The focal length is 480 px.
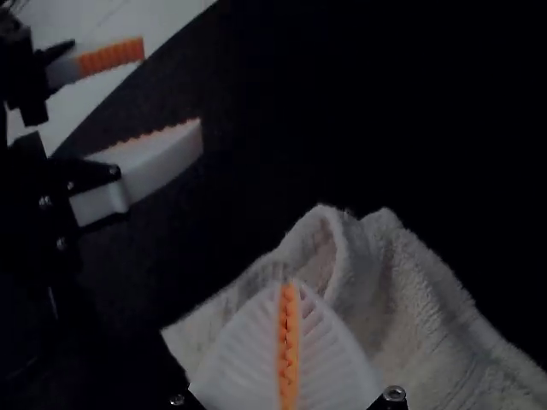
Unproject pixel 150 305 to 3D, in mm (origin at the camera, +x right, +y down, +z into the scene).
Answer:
(-80, 57, 278)

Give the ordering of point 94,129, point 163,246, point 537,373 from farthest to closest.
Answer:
point 94,129
point 163,246
point 537,373

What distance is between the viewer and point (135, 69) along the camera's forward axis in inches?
16.11

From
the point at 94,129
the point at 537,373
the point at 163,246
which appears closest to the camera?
the point at 537,373

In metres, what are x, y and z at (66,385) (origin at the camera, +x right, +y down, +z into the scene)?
(-0.152, 0.122, 0.282)

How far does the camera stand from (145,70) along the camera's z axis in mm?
398

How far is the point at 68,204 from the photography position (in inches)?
6.50

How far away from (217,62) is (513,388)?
0.309m

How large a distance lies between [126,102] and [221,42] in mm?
101

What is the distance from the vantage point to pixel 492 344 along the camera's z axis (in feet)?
0.584

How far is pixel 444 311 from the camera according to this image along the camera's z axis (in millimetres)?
183

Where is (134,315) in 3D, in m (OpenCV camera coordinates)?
(-0.092, 0.064, 0.281)

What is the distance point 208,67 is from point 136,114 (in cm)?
7.3

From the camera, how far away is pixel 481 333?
0.182 metres

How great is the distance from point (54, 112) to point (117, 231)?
0.228 m

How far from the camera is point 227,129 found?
0.315 meters

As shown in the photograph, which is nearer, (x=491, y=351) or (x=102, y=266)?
(x=491, y=351)

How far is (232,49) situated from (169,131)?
197 millimetres

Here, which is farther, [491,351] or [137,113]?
[137,113]

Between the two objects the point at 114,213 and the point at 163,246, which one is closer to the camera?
the point at 114,213

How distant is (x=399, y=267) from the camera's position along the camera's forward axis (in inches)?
7.55

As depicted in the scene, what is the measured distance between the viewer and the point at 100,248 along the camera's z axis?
322mm

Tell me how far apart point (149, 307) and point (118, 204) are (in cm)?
12.5
